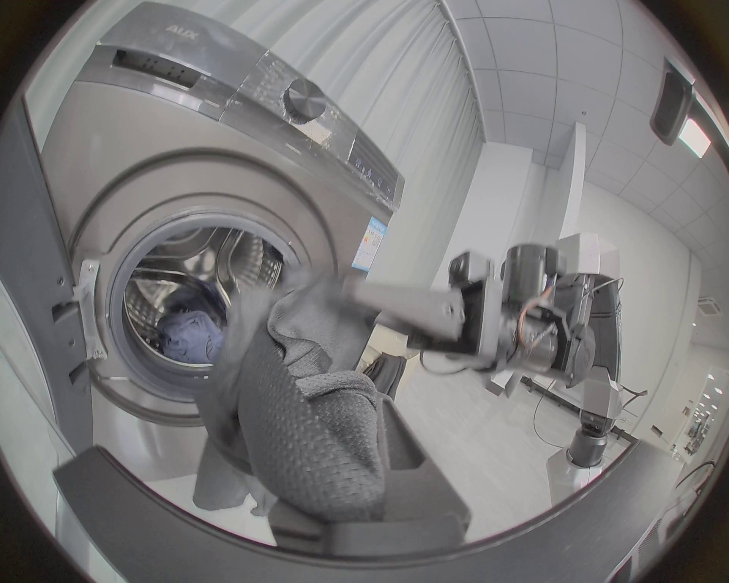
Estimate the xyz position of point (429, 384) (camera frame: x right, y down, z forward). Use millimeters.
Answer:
(465, 675, 1285)

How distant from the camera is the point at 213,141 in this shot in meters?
0.151

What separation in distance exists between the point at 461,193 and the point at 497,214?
56.5 centimetres

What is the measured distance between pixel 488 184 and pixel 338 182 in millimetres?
2816

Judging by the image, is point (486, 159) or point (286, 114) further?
point (486, 159)

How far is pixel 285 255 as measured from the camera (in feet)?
0.951

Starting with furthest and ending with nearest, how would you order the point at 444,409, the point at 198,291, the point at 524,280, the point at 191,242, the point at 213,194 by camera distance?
the point at 444,409 > the point at 198,291 > the point at 191,242 > the point at 213,194 > the point at 524,280

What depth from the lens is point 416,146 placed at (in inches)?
46.94

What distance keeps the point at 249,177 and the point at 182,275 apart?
38.8 centimetres

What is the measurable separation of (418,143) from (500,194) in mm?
1662

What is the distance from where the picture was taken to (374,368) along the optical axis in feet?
2.118

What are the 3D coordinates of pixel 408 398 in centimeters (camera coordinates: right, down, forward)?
(25.3, 62.9, 103.3)

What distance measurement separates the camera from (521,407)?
4.372 ft

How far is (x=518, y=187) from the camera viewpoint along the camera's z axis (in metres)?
1.973

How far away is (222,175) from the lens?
0.184 meters

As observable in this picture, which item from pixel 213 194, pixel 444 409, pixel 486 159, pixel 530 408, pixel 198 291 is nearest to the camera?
pixel 213 194

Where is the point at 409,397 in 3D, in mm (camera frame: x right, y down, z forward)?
(266, 630, 1052)

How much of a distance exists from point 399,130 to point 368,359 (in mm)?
1308

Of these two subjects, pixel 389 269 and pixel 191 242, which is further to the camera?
pixel 389 269

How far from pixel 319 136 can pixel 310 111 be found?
4.0 cm

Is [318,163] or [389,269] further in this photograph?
[389,269]

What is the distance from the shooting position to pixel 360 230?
1.260 ft

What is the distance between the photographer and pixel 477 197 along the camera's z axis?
224.3 centimetres
